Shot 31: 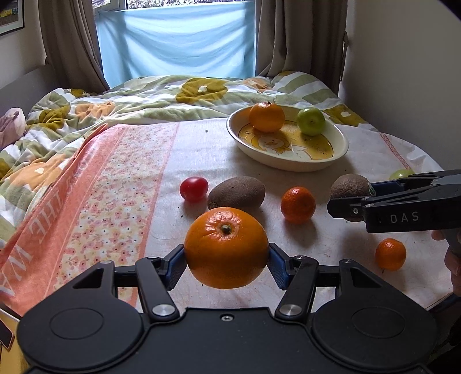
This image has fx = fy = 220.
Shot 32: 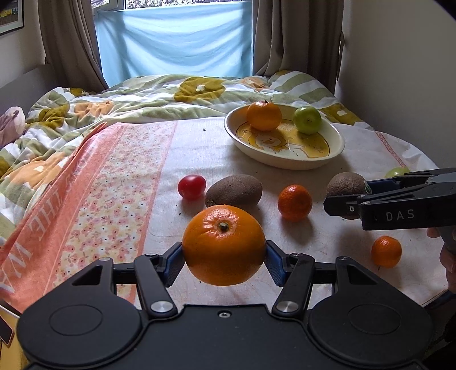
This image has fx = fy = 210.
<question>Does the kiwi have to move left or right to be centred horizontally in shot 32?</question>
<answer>left</answer>
